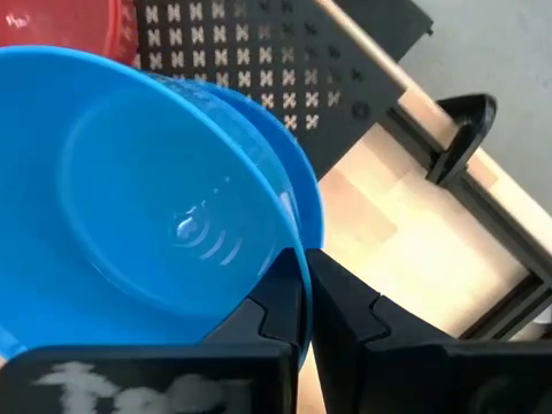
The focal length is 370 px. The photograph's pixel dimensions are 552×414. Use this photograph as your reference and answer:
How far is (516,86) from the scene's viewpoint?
42.25 inches

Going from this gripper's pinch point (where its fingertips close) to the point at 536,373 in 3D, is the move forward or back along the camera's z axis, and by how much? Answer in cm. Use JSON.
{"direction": "back", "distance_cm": 7.4}

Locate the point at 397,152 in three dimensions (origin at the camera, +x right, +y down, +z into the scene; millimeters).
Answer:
(106, -48, 327)

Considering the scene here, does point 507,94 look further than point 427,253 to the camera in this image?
Yes

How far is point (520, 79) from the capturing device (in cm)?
107.0

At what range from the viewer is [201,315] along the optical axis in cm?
15.7

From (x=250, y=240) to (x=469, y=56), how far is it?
1167 millimetres

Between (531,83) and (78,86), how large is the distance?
1283 mm

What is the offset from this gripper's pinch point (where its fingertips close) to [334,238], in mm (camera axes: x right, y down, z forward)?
(43, 11, 235)

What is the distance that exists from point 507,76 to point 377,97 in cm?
111.9

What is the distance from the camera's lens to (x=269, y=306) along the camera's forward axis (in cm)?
7.1

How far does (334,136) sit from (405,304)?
22.2 cm

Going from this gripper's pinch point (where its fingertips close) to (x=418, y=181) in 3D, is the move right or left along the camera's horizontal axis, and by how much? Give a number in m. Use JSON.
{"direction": "right", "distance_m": 0.115}

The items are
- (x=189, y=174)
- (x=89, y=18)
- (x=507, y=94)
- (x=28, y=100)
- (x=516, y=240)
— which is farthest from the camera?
(x=507, y=94)

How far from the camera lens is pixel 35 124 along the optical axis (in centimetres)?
12.7

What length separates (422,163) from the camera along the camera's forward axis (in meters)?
0.321

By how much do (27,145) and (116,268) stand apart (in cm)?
5.9

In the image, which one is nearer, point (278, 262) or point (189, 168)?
point (278, 262)

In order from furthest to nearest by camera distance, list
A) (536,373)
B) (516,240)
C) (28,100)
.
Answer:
(516,240), (28,100), (536,373)

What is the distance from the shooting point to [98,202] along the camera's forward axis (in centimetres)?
15.1

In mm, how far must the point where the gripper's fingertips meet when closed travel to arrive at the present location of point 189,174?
60

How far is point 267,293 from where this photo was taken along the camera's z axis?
0.076 m

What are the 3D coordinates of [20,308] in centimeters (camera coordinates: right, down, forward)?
(-9.5, 3.8, 13.8)

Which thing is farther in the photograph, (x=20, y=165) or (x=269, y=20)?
(x=269, y=20)

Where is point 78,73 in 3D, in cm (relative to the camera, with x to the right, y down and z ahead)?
(-5.9, -4.0, 11.1)

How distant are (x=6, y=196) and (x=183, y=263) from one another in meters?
0.069

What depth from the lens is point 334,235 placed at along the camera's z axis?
13.53 inches
